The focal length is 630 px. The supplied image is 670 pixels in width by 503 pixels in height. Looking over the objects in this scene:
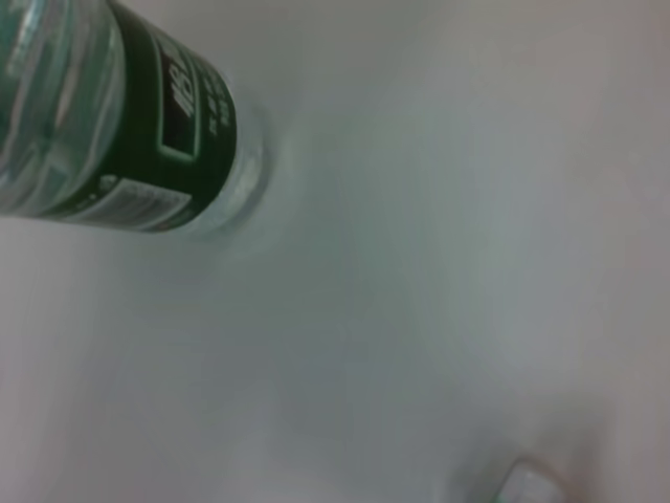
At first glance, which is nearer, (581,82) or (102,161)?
(102,161)

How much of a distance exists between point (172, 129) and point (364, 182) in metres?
0.070

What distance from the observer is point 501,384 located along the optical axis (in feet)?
0.626

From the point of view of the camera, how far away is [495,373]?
0.191 meters

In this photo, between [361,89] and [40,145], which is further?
[361,89]

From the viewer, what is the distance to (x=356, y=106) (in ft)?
0.686

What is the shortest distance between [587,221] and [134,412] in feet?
0.542

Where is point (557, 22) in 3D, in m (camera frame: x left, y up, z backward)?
(-0.064, 0.069, -0.191)

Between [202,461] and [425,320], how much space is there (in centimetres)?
9.2

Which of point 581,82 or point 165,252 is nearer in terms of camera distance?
point 581,82

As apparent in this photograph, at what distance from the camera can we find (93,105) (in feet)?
0.438

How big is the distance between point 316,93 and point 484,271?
0.081 m

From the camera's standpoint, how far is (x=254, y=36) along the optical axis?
0.221 meters

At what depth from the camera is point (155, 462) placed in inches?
8.84

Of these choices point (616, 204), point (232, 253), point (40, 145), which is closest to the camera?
point (40, 145)

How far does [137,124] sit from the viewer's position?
146 millimetres

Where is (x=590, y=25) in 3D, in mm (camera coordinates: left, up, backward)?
(-73, 67, -188)

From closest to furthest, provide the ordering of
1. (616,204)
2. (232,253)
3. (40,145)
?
(40,145) → (616,204) → (232,253)

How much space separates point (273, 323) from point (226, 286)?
2.2 centimetres

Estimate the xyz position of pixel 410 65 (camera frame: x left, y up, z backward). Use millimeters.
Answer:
(-22, 60, -204)

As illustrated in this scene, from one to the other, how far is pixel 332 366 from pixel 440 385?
0.035 m

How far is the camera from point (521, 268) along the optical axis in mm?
191

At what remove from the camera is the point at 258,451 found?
213mm
